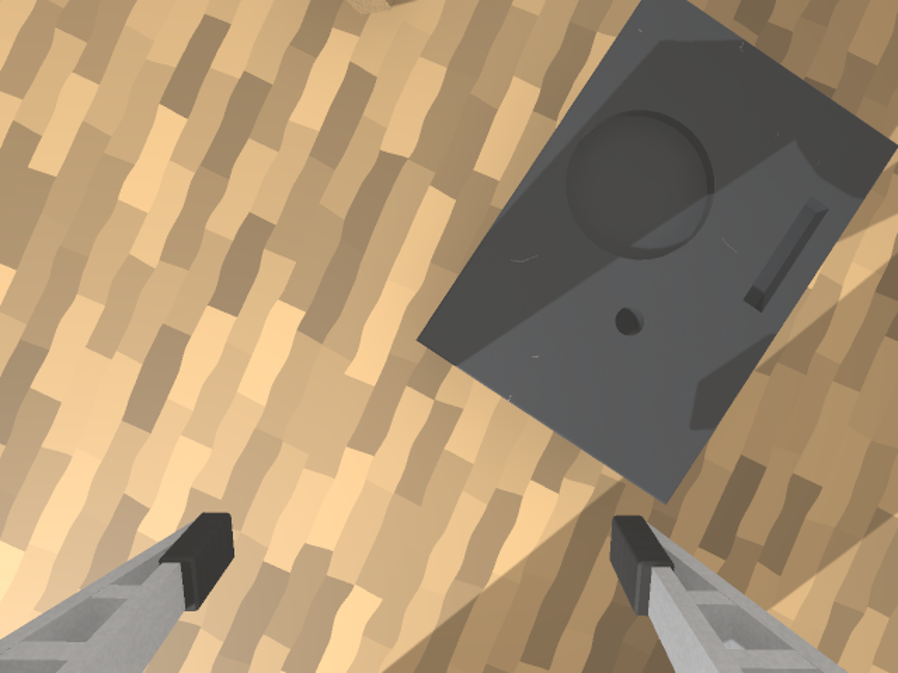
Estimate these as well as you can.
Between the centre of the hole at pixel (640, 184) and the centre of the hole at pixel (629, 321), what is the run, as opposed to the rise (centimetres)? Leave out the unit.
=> 3.6
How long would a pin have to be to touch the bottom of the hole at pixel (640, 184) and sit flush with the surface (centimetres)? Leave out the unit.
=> 0.4
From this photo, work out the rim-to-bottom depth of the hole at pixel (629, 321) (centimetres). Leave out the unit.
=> 0.6
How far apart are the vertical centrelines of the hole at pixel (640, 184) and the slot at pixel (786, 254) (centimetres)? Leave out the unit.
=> 4.3
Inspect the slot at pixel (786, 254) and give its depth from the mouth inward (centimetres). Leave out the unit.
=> 0.5
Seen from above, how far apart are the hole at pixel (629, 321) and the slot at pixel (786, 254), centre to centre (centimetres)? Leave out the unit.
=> 4.5
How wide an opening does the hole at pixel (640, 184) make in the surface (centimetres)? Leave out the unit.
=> 3.9
